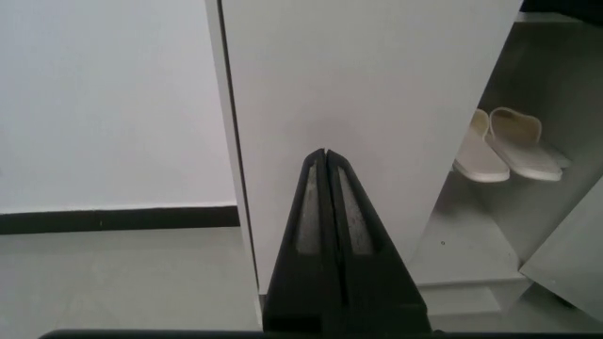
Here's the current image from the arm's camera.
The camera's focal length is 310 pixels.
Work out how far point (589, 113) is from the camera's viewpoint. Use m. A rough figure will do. 0.48m
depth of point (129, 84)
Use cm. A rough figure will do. 60cm
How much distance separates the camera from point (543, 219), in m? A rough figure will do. 0.57m
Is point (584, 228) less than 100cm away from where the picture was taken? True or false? true
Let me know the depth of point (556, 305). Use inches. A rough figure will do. 29in
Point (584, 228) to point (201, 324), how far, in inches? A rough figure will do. 29in
